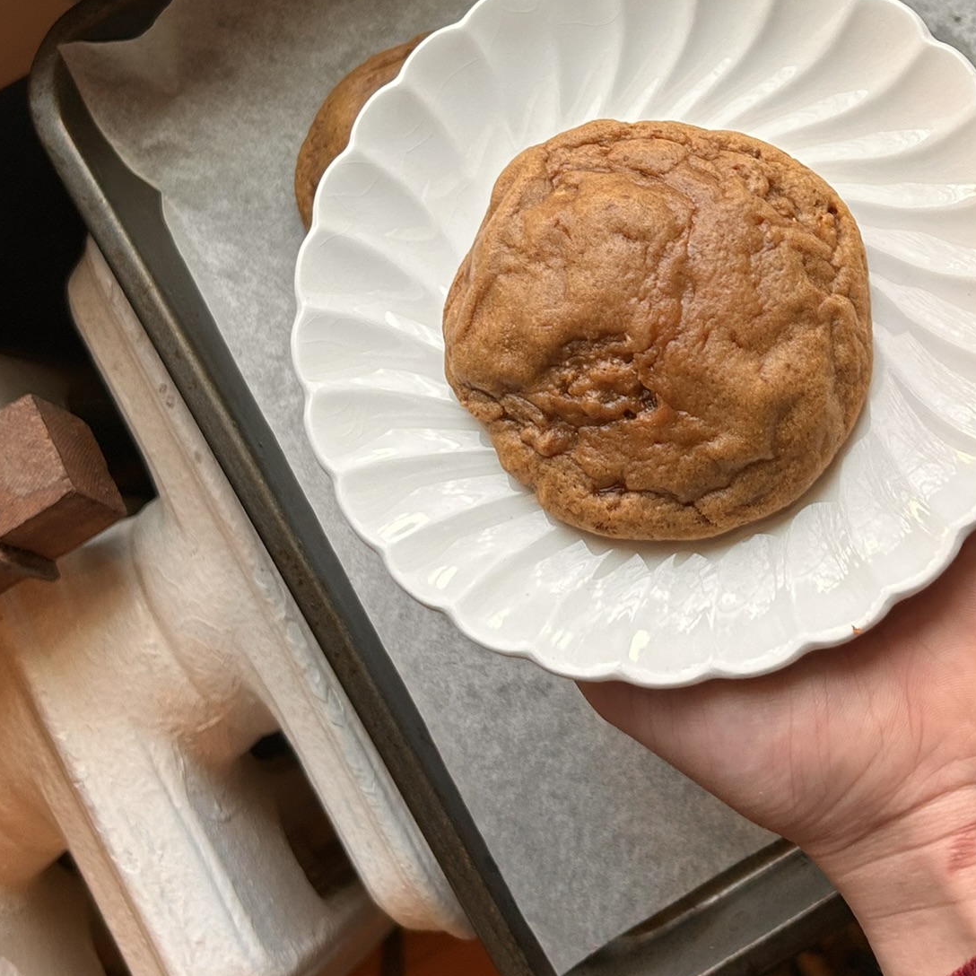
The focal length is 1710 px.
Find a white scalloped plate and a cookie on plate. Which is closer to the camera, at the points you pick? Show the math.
White scalloped plate: at (766, 91), depth ≈ 39.4 cm
Cookie on plate: at (663, 326), depth ≈ 35.3 cm
Compare the depths: 35.3 < 39.4
Answer: cookie on plate
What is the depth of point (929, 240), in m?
0.38
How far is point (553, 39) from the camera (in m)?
0.39
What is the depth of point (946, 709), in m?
0.39
